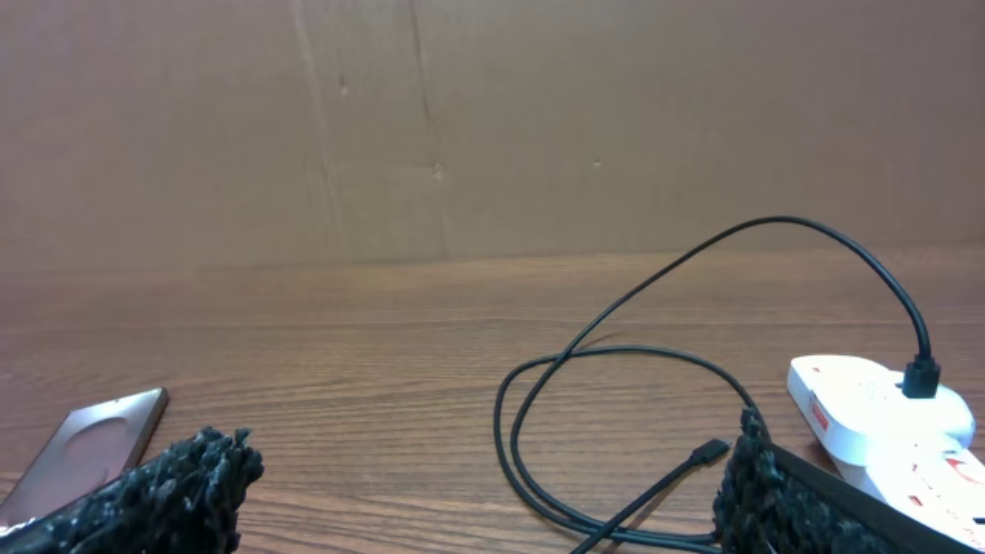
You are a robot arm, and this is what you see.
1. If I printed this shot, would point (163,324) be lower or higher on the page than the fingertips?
higher
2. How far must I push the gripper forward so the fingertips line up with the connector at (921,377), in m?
0.145
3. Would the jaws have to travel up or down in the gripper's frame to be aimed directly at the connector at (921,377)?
down
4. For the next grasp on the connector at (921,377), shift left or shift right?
right
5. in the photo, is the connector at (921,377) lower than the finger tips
no
